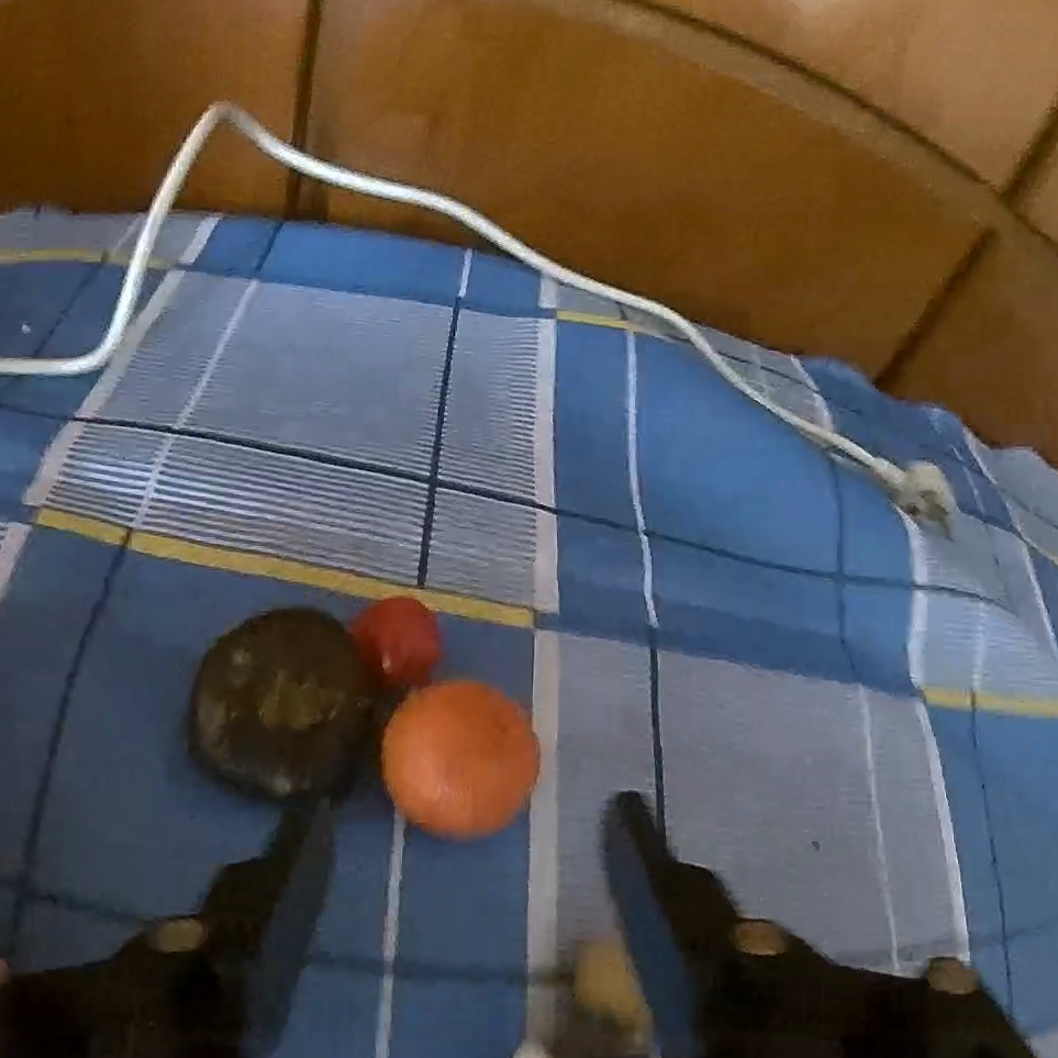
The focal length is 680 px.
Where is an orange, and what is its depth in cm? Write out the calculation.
Pixel: (460, 752)
Endpoints: (424, 829), (494, 689)
Apparent size = √((494 - 424)² + (829 - 689)²) = 157 px
True size ≈ 3.8 cm
Depth = focal length · true size / apparent size = 680 · 3.8 / 157 = 16.5 cm
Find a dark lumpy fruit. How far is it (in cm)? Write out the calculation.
Pixel: (284, 687)
Endpoints: (256, 794), (308, 607)
Apparent size = √((308 - 256)² + (794 - 607)²) = 194 px
True size ≈ 4.8 cm
Depth = focal length · true size / apparent size = 680 · 4.8 / 194 = 16.8 cm
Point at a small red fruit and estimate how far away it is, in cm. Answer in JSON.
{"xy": [393, 632], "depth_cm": 17.8}
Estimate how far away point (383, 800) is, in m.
0.176
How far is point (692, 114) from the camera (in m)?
0.254
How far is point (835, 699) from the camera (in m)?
0.231
